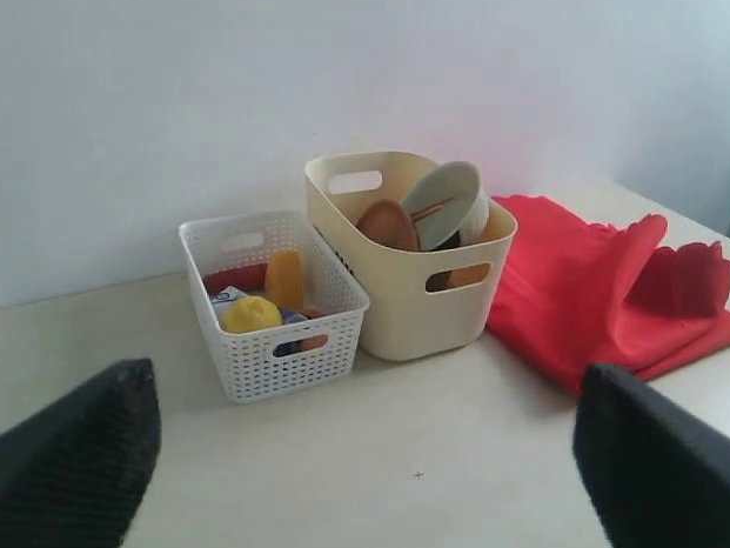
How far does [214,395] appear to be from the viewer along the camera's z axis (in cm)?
55.6

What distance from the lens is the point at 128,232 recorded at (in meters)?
0.66

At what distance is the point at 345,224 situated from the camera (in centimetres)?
58.0

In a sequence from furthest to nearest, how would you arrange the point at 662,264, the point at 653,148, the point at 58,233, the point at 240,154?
the point at 653,148 → the point at 662,264 → the point at 240,154 → the point at 58,233

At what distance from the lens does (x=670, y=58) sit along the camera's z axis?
974mm

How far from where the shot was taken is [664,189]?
46.94 inches

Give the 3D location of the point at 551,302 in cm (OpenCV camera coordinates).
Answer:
(23.0, 3.5, 71.5)

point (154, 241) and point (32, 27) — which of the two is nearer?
point (32, 27)

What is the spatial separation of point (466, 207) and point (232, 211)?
29.3cm

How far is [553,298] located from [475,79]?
31.7 cm

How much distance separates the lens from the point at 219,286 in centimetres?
67.7

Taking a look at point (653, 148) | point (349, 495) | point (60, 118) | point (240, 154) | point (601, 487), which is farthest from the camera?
point (653, 148)

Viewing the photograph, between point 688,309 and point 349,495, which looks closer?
point 349,495

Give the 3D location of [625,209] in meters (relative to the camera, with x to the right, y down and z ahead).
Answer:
(0.452, -0.111, 1.004)

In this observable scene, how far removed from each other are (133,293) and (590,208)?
0.74 m

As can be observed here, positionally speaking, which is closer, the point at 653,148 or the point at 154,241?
the point at 154,241

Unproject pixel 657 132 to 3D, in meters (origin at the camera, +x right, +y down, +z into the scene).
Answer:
(0.544, -0.264, 1.073)

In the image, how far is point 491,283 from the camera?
0.60m

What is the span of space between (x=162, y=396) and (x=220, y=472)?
0.11m

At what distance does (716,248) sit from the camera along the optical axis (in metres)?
0.69

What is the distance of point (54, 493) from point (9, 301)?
2.129 feet

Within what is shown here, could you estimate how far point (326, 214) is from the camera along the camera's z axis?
2.044 ft

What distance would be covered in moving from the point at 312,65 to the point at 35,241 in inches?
13.98
